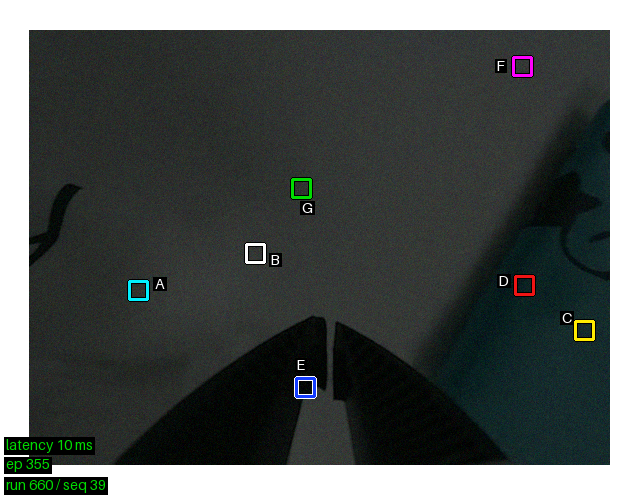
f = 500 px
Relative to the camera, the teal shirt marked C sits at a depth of 178 mm.
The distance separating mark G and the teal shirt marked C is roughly 115 mm.
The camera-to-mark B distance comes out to 188 mm.
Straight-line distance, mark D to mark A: 141 mm.
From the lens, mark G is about 187 mm away.
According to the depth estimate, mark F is 187 mm from the camera.
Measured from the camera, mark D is 177 mm away.
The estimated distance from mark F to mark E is 145 mm.
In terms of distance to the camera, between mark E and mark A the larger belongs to mark A.
